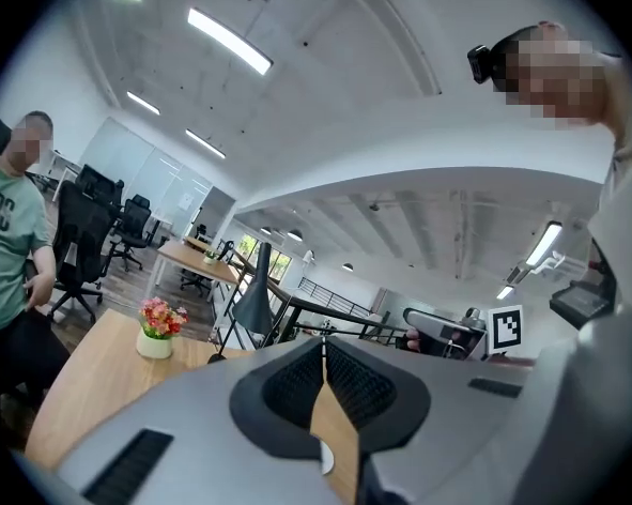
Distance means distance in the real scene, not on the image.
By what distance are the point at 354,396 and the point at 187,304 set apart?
9.249 feet

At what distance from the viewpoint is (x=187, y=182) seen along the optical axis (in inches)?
147.26

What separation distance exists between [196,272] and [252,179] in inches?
169.31

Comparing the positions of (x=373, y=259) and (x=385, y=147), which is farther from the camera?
(x=373, y=259)

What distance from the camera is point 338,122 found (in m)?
2.179

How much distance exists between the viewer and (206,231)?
4.433 m

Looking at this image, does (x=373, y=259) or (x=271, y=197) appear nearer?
(x=271, y=197)

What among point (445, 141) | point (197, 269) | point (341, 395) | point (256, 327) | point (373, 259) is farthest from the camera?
point (373, 259)

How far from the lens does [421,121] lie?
115.6 cm

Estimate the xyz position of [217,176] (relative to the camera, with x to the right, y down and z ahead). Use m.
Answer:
(-2.969, -2.308, 4.200)

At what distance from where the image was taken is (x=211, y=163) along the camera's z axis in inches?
156.76

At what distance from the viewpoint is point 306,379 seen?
82mm

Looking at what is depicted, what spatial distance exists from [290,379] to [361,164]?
168.0 cm

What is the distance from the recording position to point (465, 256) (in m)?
3.144

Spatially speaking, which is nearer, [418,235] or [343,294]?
[418,235]

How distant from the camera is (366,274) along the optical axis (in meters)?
6.135

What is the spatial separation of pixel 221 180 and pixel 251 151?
1.268 metres

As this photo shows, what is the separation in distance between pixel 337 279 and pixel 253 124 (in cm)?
613.2

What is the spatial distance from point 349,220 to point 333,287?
3.293 meters

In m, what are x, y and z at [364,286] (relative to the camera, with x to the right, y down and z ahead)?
(1.990, 1.399, 6.442)

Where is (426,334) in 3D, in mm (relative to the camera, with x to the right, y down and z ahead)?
(173, 130, 208)

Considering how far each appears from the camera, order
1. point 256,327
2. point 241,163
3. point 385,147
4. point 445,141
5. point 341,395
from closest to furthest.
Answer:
point 341,395 < point 256,327 < point 445,141 < point 385,147 < point 241,163

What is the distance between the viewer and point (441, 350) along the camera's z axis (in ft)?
0.631
